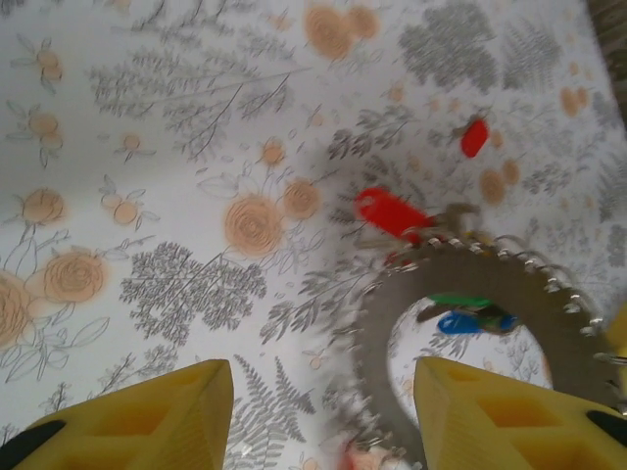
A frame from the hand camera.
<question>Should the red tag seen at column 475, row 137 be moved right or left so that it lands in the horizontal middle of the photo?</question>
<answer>left</answer>
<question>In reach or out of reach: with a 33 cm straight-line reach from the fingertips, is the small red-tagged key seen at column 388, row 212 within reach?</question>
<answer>yes</answer>
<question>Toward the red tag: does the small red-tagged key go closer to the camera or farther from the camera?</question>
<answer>farther</answer>
